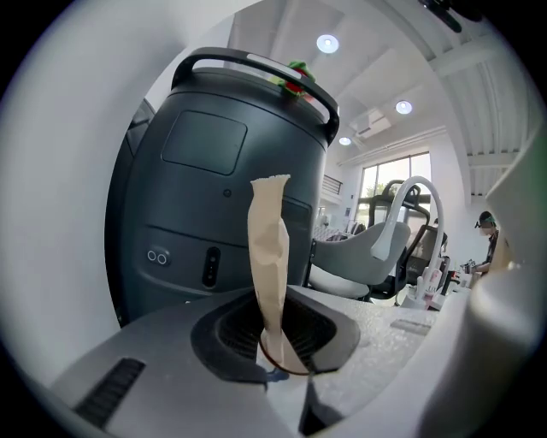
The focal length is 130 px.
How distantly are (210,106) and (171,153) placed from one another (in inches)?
5.20

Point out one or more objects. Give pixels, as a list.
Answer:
- paper-wrapped toothbrush (268, 249)

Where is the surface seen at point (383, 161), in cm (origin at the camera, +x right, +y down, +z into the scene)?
(467.7, -248.3, 420.7)

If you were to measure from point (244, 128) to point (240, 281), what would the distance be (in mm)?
333

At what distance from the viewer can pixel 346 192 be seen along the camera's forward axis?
19.484 feet

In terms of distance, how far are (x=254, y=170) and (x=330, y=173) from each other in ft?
21.942

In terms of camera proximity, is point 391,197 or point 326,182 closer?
point 391,197

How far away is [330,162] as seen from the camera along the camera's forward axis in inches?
225.69

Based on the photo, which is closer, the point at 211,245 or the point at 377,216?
the point at 211,245

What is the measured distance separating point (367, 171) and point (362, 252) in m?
6.614

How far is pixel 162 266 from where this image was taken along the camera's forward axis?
8.28 inches

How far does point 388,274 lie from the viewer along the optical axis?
0.440m

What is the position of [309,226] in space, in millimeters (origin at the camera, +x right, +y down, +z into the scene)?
(97, 17, 333)

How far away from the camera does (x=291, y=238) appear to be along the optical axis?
30.8 centimetres

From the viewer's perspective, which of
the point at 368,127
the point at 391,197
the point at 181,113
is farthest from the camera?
the point at 368,127

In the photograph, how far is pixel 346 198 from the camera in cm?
592.8

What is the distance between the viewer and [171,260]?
216 millimetres

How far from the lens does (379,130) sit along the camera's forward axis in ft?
11.490
